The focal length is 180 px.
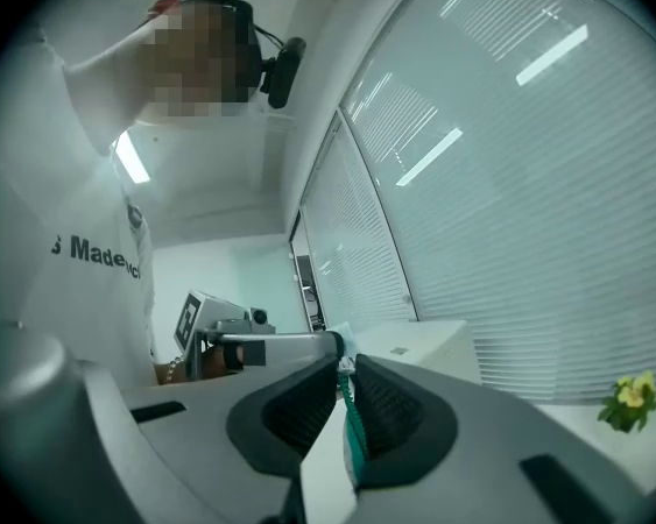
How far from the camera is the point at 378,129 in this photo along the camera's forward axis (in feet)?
2.232

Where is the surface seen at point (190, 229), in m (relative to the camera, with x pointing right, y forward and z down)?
(-2.095, 2.330, -0.500)

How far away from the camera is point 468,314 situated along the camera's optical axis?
430 millimetres

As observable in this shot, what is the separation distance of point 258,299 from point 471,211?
2.478m

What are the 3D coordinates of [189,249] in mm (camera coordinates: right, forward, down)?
(-2060, 2279, -197)

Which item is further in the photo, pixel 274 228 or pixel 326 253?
pixel 274 228

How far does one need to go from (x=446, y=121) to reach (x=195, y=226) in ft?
10.153

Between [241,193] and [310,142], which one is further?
[241,193]

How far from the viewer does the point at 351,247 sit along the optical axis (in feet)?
3.514

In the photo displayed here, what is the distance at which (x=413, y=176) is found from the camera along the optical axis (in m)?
0.566

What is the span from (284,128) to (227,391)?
8.572 ft

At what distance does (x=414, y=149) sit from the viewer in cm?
53.3

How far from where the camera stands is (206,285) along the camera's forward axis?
2237 millimetres

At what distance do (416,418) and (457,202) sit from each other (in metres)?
0.574

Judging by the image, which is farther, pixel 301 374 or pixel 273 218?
pixel 273 218

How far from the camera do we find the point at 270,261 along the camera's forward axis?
8.278 ft

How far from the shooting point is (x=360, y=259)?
0.987m
